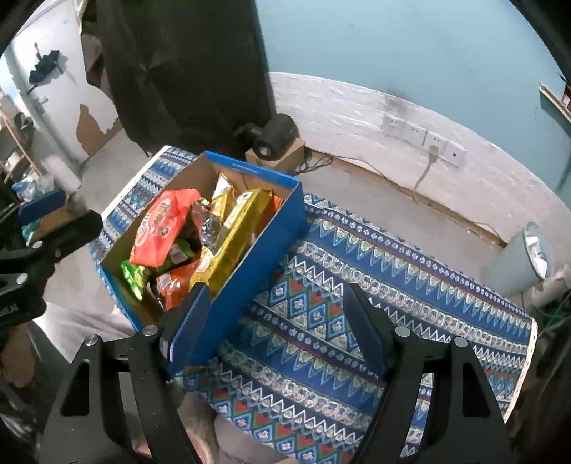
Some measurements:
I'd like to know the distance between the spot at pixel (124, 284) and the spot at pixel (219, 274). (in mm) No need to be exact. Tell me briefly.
Around 214 mm.
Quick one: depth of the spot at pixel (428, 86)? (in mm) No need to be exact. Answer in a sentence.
It's about 456 mm away.
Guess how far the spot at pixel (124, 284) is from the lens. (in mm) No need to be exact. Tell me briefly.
Estimated at 317 mm.
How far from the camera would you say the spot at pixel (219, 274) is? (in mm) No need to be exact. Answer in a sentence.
It's roughly 257 mm from the lens.
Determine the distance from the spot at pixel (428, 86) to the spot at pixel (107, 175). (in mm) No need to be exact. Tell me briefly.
Close to 2058 mm.
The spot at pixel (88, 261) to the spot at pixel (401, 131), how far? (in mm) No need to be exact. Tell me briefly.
Just about 1765 mm.
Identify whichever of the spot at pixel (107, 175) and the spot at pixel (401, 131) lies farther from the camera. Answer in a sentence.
That's the spot at pixel (107, 175).
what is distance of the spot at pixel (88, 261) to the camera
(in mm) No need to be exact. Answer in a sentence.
Its depth is about 1005 mm.
